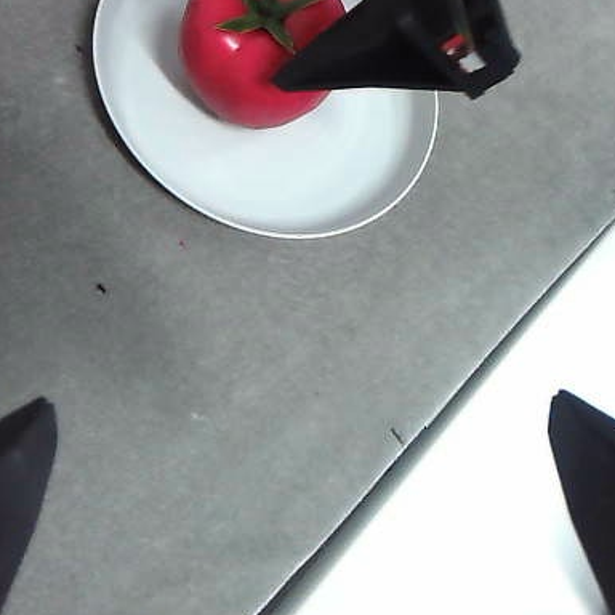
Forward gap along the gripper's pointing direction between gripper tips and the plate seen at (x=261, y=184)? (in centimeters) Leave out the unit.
25.6
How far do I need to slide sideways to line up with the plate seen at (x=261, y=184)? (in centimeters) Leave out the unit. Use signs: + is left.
+2.3
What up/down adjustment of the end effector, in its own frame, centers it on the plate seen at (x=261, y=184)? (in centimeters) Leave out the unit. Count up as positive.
-3.4
